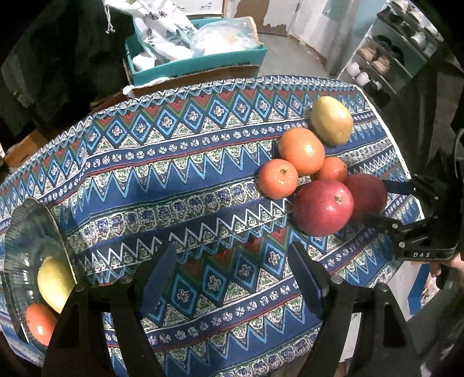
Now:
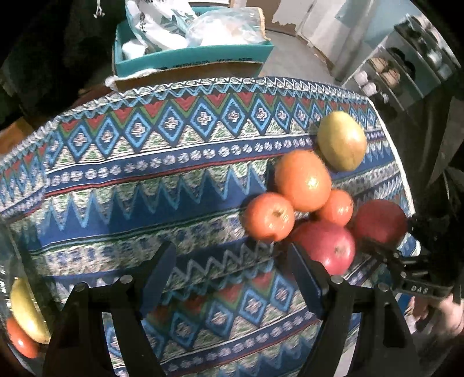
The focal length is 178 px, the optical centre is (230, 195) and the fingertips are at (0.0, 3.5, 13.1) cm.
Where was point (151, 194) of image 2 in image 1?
[182, 168]
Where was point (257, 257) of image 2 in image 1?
[273, 214]
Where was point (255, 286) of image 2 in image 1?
[274, 240]
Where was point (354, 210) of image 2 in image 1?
[350, 176]
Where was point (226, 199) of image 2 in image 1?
[243, 170]
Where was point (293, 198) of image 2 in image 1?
[295, 161]
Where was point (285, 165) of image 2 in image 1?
[286, 138]
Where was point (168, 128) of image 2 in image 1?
[191, 119]
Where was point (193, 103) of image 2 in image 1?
[209, 100]
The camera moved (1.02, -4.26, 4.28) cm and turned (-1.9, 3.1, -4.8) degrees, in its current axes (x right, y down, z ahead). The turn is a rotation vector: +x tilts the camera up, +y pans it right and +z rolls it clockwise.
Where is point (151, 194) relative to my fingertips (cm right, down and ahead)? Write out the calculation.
Same point in image 1: (182, 168)
Lens distortion: small
Without the rotation = (182, 168) rotated by (1.9, -3.1, 4.8) degrees = (174, 157)
Shift in y = 157 − 194 = -37 px
Pixels from centre = 157 − 195 = -38 px
Depth = (focal length × move down − pixels from centre × move ahead) / shift = (178 × (-4.26) − (-38) × 4.28) / (-37) = (-758.28 − (-162.64)) / (-37) = -595.64 / (-37) = 16.1 cm
Right of the camera ≈ -7.7 cm
Down from the camera ≈ -0.1 cm
Offset = (right, down, depth) − fingertips = (-7.7, -0.1, 16.1) − (0.0, 3.5, 13.1) = (-7.7, -3.6, 3.0) cm
Would closing now pinch that exact spot? no
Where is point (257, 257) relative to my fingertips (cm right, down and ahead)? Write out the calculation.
Same point in image 1: (273, 214)
Lens distortion: small
Without the rotation = (273, 214) rotated by (1.9, -3.1, 4.8) degrees = (261, 211)
Shift in y = 211 − 257 = -46 px
Pixels from centre = 211 − 195 = 16 px
Depth = (focal length × move down − pixels from centre × move ahead) / shift = (178 × (-4.26) − 16 × 4.28) / (-46) = (-758.28 − 68.48) / (-46) = -826.76 / (-46) = 18.0 cm
Right of the camera ≈ 2.9 cm
Down from the camera ≈ 6.5 cm
Offset = (right, down, depth) − fingertips = (2.9, 6.5, 18.0) − (0.0, 3.5, 13.1) = (2.9, 3.0, 4.9) cm
Would closing now pinch that exact spot? no
